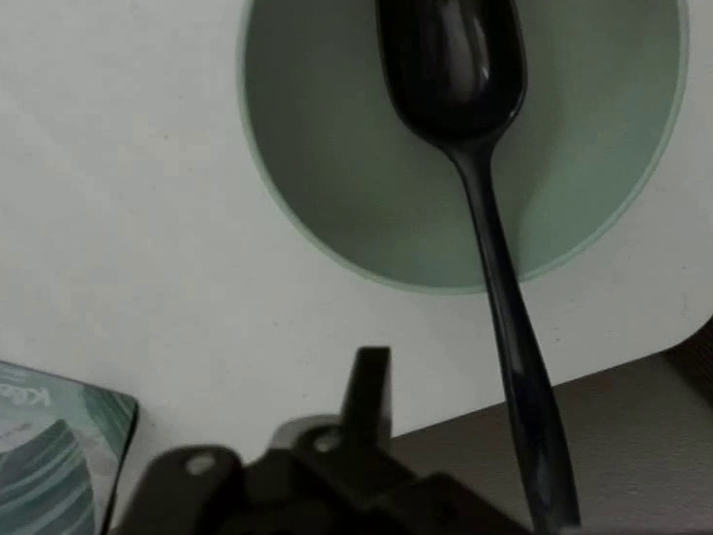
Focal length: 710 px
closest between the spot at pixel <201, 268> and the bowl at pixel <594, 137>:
bowl at pixel <594, 137>
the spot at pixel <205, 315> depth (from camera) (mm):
343
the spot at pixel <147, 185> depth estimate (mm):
314
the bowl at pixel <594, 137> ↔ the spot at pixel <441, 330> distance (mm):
130
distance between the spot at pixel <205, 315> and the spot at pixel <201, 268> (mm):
25
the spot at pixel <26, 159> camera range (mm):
305
